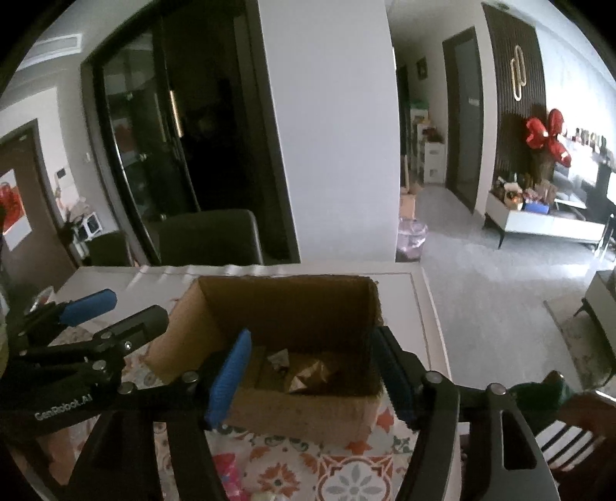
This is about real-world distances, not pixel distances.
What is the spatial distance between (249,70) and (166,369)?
4.537 ft

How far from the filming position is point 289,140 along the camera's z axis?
3.445 feet

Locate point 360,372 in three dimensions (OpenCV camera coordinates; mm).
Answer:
(68, 149, 303)

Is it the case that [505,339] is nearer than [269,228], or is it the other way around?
[505,339]

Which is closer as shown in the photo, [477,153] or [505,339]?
[505,339]

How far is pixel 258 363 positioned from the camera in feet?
1.10

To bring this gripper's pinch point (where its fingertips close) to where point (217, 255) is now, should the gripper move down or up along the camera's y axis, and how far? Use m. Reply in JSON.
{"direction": "up", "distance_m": 0.064}

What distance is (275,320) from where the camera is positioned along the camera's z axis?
0.31m

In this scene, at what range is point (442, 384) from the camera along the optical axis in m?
0.07

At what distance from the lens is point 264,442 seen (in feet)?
0.80

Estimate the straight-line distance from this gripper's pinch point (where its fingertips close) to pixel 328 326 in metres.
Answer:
0.18

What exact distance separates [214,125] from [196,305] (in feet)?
4.43

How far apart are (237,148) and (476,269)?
6.059ft

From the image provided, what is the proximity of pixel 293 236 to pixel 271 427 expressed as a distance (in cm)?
124.2

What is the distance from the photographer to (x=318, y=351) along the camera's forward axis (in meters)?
0.34

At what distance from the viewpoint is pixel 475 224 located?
77.22 inches

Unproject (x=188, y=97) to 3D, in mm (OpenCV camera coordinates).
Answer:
(-764, -1038, 1044)

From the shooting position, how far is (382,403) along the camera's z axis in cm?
27.0

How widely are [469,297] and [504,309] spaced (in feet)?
0.90

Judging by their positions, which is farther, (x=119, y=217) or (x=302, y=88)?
(x=119, y=217)

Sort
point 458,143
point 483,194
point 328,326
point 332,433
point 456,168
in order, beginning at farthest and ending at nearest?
1. point 456,168
2. point 458,143
3. point 483,194
4. point 328,326
5. point 332,433

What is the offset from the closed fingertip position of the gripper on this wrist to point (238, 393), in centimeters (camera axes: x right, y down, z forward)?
(-5.8, 6.3, 3.1)

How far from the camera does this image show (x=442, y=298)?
131.8cm

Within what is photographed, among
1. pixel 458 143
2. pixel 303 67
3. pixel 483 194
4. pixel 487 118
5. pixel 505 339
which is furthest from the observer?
pixel 458 143

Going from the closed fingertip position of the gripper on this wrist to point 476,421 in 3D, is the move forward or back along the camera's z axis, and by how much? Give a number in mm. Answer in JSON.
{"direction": "back", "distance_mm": 76}

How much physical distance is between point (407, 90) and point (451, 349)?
12.934 feet

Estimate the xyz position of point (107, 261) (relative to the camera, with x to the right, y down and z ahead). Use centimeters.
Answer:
(-83.3, -1.8, 70.2)
